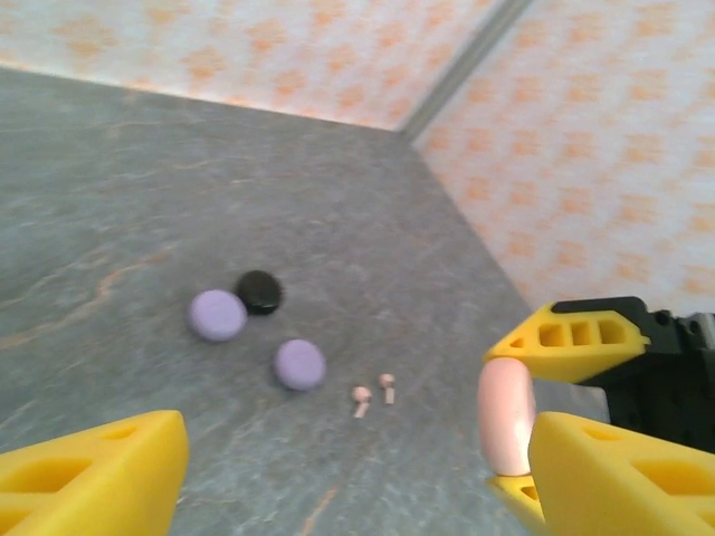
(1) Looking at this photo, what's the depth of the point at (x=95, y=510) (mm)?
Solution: 64 mm
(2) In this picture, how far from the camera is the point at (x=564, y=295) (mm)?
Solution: 789 mm
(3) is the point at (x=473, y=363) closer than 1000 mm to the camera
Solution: Yes
